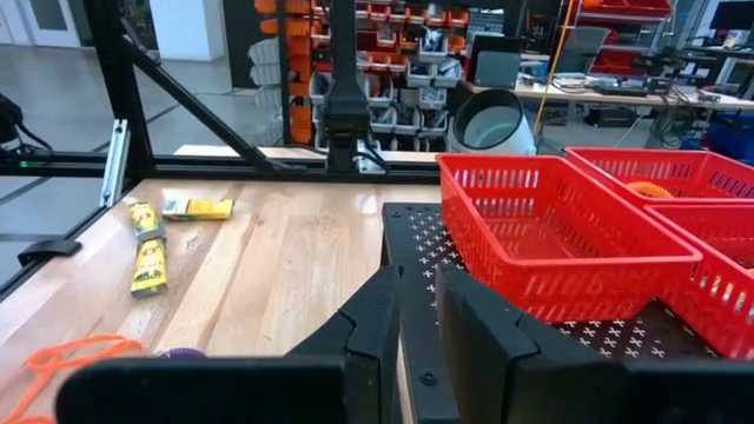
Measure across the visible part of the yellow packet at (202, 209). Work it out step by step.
Real size ~ 10.5 cm
Opposite edges: (164, 209), (231, 209)
Size in the image = 231 - 164 = 67 px
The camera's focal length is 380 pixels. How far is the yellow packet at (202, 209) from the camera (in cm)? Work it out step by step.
Depth = focal length * real size / size in the image = 380 * 10.5 / 67 = 59.6 cm
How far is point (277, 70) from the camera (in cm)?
267.4
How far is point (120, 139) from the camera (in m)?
0.637
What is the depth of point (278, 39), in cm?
256.1
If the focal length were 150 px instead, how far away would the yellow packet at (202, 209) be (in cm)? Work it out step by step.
Depth = focal length * real size / size in the image = 150 * 10.5 / 67 = 23.5 cm
